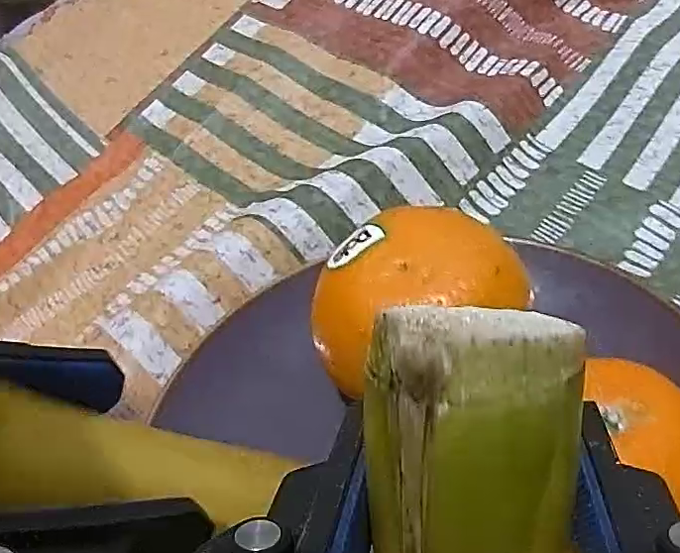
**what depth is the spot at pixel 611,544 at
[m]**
0.072 m.

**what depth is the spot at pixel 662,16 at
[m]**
0.291 m.

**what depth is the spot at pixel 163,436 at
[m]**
0.143 m.

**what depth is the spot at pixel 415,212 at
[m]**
0.182 m.

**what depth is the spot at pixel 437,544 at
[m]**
0.081 m.

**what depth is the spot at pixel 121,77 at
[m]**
0.335 m.

